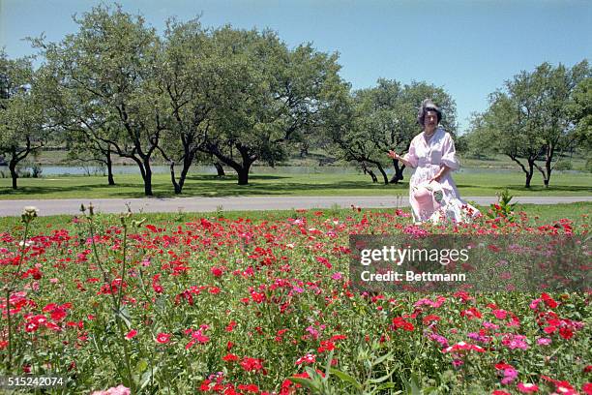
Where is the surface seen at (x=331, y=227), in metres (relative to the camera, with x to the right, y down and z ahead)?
(0.75, 0.63, 9.53)

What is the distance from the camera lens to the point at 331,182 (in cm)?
4172

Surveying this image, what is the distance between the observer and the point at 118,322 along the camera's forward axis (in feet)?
9.09

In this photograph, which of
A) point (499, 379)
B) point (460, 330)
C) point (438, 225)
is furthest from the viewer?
point (438, 225)

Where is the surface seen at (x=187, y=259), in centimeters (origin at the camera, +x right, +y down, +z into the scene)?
(-146, 84, 603)

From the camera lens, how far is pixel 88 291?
15.0 feet

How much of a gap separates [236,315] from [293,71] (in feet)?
117

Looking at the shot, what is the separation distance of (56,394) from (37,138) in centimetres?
3061

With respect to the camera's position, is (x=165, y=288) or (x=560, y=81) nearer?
(x=165, y=288)

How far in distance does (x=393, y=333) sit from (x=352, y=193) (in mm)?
23821

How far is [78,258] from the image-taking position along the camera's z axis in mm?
5602

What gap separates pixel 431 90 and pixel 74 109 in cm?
4283

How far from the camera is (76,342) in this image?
3459 millimetres

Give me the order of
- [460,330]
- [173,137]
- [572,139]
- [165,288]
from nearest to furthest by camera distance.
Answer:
[460,330], [165,288], [173,137], [572,139]

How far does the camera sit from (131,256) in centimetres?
630

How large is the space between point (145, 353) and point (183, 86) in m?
23.5

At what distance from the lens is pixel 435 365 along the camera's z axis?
10.5ft

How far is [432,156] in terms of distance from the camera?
30.3 feet

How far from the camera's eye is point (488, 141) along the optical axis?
3869 cm

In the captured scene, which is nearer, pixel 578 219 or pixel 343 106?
pixel 578 219

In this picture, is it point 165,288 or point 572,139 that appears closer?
point 165,288

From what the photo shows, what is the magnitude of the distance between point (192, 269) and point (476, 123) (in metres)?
42.9

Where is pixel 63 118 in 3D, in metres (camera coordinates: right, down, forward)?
(-12.68, -4.30, 24.44)
